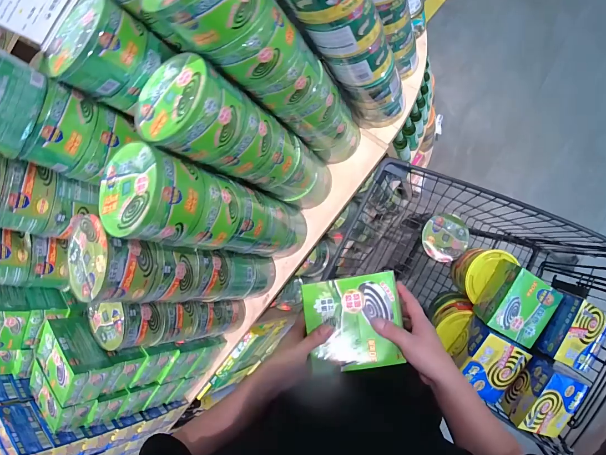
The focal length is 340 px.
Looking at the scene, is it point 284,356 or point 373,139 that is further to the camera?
point 373,139

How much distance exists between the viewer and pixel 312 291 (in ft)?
1.56

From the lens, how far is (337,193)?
84.6cm

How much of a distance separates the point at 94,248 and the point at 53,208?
0.12 meters

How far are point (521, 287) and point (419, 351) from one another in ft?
1.00

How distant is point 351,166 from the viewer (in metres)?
0.83

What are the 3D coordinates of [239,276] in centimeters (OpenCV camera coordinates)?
(-13.8, 10.6, 72.2)

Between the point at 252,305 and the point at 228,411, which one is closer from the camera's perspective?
the point at 228,411

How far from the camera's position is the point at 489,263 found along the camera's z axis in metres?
0.66

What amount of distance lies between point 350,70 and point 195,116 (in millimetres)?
355

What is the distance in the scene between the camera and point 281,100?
0.54 meters

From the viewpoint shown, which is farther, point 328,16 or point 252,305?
point 252,305

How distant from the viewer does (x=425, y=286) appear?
0.98m

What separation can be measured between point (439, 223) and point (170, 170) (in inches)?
28.45

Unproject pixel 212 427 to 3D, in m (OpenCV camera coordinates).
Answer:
(-0.128, 0.276, 0.402)

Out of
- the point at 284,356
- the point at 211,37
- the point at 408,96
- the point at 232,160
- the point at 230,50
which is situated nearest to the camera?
the point at 211,37

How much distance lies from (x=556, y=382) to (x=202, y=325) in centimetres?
75.5

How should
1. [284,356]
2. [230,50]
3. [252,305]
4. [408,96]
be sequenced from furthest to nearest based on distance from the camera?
[252,305] → [408,96] → [284,356] → [230,50]

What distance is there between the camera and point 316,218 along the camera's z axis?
0.86 m

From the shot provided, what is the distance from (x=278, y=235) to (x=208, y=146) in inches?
12.52

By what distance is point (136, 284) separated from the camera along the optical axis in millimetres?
480

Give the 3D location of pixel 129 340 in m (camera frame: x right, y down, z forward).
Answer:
(-0.324, 0.212, 0.550)

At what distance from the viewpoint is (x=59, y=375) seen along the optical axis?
47.1cm
